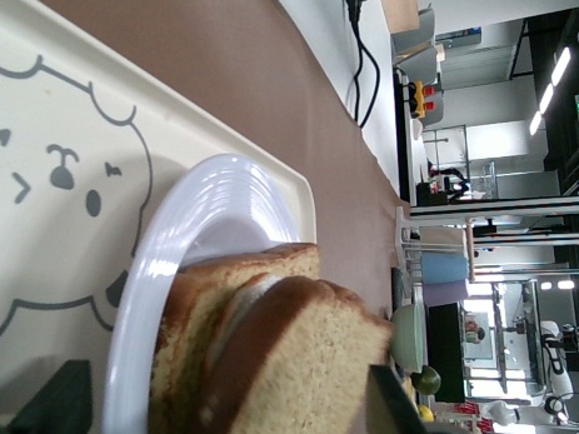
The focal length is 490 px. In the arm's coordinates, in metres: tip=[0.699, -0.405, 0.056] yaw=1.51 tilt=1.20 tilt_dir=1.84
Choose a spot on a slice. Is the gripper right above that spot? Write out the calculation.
Slice: at (283, 393)
Going straight down, the gripper lands at: (155, 387)
Gap right in the image ≈ 0.030 m
Gap up in the image ≈ -0.004 m
Image right, in the arm's axes = (cos(yaw), sin(yaw)) = (cos(1.51), sin(1.51)) = (0.061, 0.998)
Image up, in the arm's axes = (-sin(yaw), cos(yaw)) = (-0.998, 0.061)
Move = gap right * image right + gap up * image up = 0.030 * (0.061, 0.998) + (-0.004) * (-0.998, 0.061) = (0.006, 0.030) m
Target = tip + move = (0.699, -0.405) + (0.006, 0.030) = (0.705, -0.375) m
Distance to move = sqrt(0.006^2 + 0.030^2) = 0.031 m
Lined up (within 0.02 m)? 0.031 >= 0.02, so no
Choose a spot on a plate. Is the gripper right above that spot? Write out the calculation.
Plate: at (226, 208)
Going straight down, the gripper lands at: (155, 387)
Gap right in the image ≈ 0.056 m
Gap up in the image ≈ 0.078 m
Image right, in the arm's axes = (cos(yaw), sin(yaw)) = (cos(1.51), sin(1.51)) = (0.061, 0.998)
Image up, in the arm's axes = (-sin(yaw), cos(yaw)) = (-0.998, 0.061)
Move = gap right * image right + gap up * image up = 0.056 * (0.061, 0.998) + 0.078 * (-0.998, 0.061) = (-0.074, 0.061) m
Target = tip + move = (0.699, -0.405) + (-0.074, 0.061) = (0.625, -0.344) m
Distance to move = sqrt((-0.074)^2 + 0.061^2) = 0.096 m
Lined up (within 0.02 m)? 0.096 >= 0.02, so no
